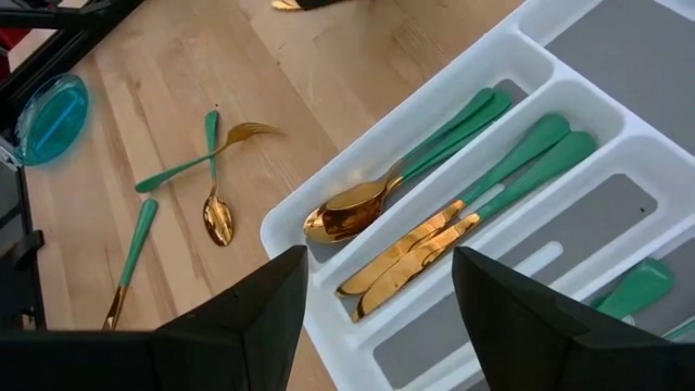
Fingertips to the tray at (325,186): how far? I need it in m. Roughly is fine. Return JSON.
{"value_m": 0.19}
